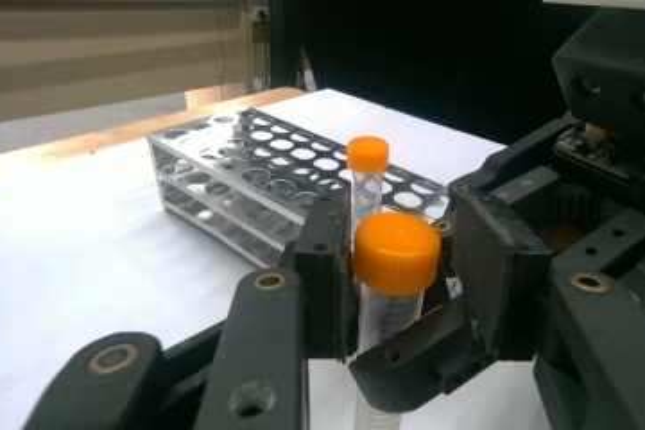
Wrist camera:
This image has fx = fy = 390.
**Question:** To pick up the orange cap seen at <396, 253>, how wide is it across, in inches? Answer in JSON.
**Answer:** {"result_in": 0.8}

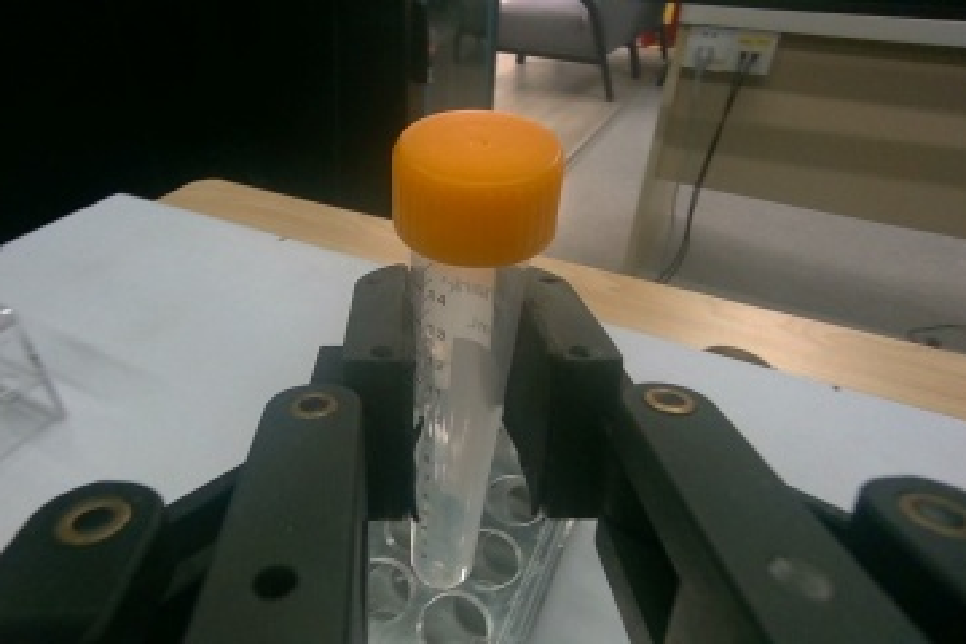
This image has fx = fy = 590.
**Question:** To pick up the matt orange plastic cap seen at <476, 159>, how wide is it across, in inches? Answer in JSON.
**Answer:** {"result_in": 0.8}

